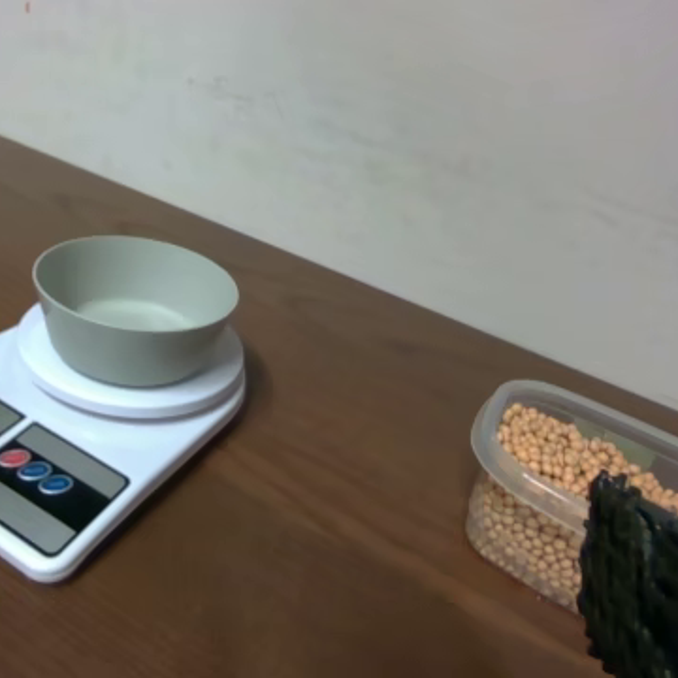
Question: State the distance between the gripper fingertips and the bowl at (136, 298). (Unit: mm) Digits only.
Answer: 338

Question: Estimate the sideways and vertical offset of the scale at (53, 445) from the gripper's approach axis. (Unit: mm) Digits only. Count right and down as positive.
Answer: -113, 114

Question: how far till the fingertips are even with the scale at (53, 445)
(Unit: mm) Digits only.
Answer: 195

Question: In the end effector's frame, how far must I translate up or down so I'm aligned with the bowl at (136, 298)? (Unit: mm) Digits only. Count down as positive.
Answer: 78

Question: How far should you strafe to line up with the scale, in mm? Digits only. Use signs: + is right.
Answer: -113

